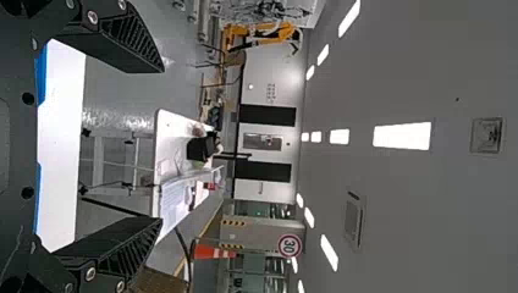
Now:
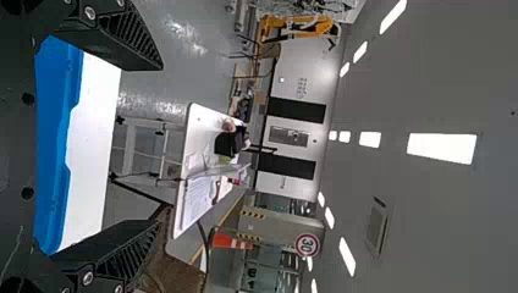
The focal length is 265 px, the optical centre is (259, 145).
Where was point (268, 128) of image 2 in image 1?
[241, 135]
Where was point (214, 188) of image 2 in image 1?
[189, 194]
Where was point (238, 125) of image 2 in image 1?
[209, 130]
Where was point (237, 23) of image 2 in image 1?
[201, 33]
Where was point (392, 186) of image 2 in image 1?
[364, 178]
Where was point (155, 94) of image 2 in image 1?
[122, 107]
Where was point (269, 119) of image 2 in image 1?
[241, 126]
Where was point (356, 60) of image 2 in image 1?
[319, 63]
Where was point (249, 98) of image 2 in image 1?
[220, 106]
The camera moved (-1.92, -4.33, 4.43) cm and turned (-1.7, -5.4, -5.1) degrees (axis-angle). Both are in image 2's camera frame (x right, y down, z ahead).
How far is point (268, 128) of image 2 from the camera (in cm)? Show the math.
Same point in image 1: (241, 135)
Lens distortion: small
With the camera's turn undone = (241, 135) rotated by (1.7, 5.4, 5.1) degrees = (267, 127)
Shift in x = 267 - 268 = -1 px, too small to triangulate
Depth by eye ≈ 954.1 cm
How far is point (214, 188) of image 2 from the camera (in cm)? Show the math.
Same point in image 1: (189, 194)
Lens distortion: small
With the camera's turn undone = (189, 194) rotated by (1.7, 5.4, 5.1) degrees = (212, 180)
Shift in y = 180 - 188 = -8 px, too small to triangulate
Depth by eye ≈ 164.8 cm
